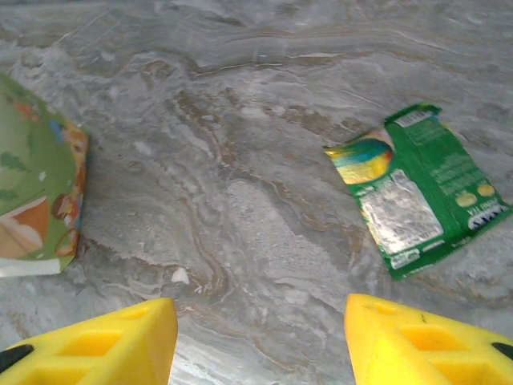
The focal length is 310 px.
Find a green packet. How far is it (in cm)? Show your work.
Pixel: (426, 200)
Endpoints: (386, 119), (455, 250)
Size in pixels = √((455 - 386)² + (250 - 119)²) = 148 px
Physical size ≈ 15.0 cm
Depth = focal length · physical size / size in pixels = 310 · 15.0 / 148 = 31.4 cm
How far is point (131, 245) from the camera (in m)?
0.38
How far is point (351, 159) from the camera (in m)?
0.34
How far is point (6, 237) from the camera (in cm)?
29.4
